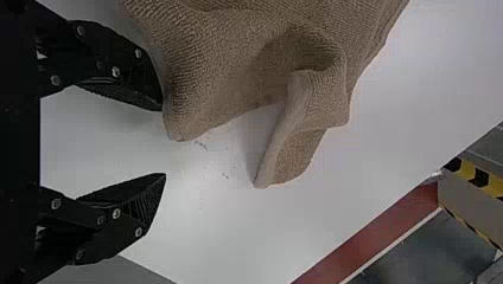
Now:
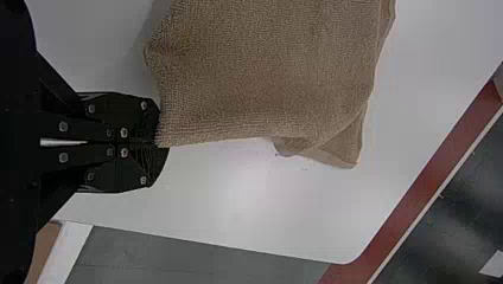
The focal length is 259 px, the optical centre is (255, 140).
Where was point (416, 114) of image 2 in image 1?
[369, 169]
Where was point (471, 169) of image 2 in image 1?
[395, 257]
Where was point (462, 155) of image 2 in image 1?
[392, 241]
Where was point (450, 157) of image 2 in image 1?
[382, 239]
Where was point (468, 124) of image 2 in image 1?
[405, 214]
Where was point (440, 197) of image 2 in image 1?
[362, 273]
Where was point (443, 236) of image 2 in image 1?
out of view
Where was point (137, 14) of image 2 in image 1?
out of view
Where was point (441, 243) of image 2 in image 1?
out of view
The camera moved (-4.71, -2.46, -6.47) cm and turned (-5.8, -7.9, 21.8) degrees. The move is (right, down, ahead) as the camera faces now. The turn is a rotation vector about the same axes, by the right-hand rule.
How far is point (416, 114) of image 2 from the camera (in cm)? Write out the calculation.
In image 1: (369, 169)
Lens distortion: small
Without the rotation = (369, 169) rotated by (5.8, 7.9, -21.8) degrees = (412, 90)
Disparity in y = 90 - 114 = -24 px
Pixels from centre = 90 - 140 = -50 px
Depth = (focal length * move down - pixels from centre * move ahead) / disparity = (259 * (-2.46) - (-50) * (-6.47)) / (-24) = (-637.14 - 323.5) / (-24) = -960.64 / (-24) = 40.0 cm
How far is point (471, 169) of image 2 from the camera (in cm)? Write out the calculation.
In image 1: (395, 257)
Lens distortion: small
Without the rotation = (395, 257) rotated by (5.8, 7.9, -21.8) degrees = (471, 167)
Disparity in y = 167 - 169 = -2 px, too small to triangulate
Depth ≈ 263.3 cm
